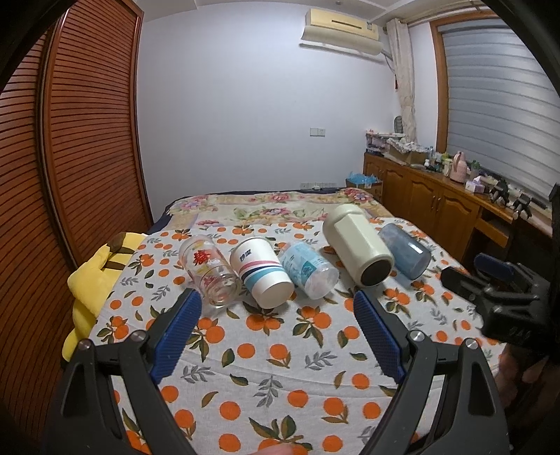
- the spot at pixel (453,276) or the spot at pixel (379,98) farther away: the spot at pixel (379,98)
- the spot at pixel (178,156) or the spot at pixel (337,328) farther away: the spot at pixel (178,156)
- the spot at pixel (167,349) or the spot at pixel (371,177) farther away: the spot at pixel (371,177)
